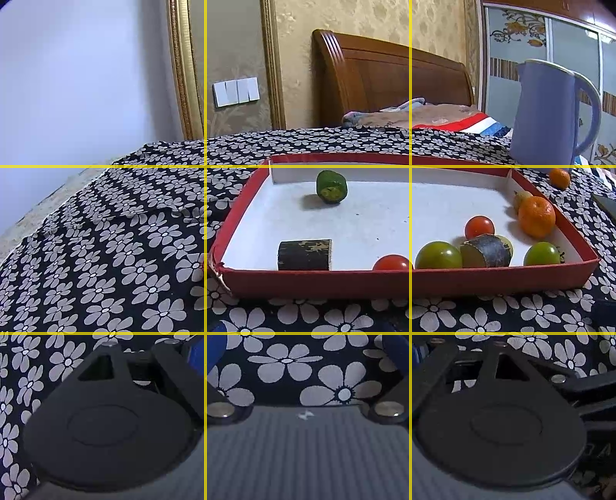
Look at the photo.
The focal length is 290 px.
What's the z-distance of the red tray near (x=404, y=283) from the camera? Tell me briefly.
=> I'd say 16.9 centimetres.
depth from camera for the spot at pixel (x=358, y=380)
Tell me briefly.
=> Estimated at 13.2 centimetres.
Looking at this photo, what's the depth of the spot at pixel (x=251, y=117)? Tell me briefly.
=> Somewhere near 98.0 centimetres.
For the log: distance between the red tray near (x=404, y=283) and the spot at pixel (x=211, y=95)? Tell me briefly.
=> 95.6 centimetres or so.
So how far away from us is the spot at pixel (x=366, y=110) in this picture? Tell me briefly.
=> Its depth is about 121.3 centimetres.
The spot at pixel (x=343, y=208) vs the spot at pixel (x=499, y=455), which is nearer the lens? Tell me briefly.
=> The spot at pixel (x=499, y=455) is the nearer one.
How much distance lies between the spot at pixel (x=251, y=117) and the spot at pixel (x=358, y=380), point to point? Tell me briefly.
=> Just about 105.1 centimetres.
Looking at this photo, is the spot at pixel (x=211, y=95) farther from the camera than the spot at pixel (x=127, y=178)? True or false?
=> True.
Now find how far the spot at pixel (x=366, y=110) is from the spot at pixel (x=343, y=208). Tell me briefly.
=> Around 115.3 centimetres.
